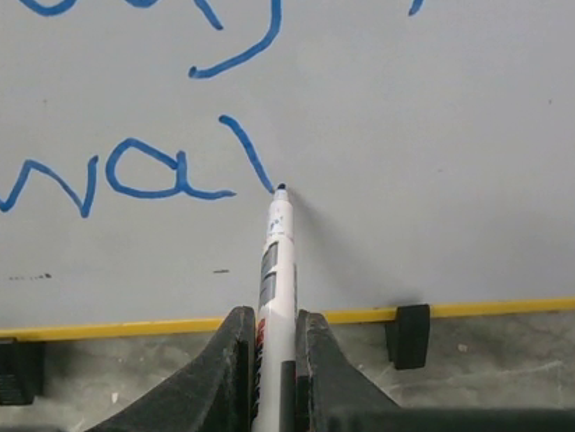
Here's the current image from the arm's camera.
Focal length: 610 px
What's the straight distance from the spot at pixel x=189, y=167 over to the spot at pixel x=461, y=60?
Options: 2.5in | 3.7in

3.7in

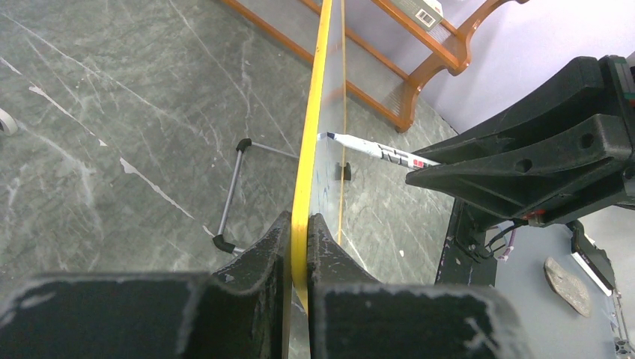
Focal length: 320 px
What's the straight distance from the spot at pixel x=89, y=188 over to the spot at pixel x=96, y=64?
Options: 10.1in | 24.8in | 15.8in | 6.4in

6.4in

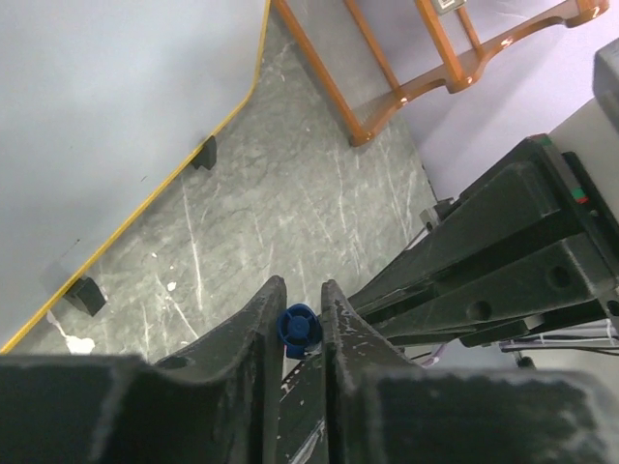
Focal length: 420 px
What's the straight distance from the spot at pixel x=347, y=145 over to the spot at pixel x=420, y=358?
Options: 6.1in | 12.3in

12.3in

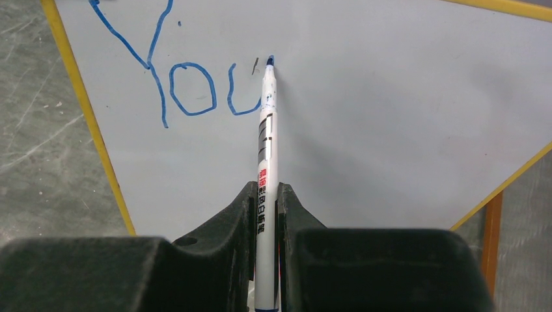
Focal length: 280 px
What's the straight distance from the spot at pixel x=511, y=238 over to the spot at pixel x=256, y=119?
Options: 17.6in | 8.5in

17.6in

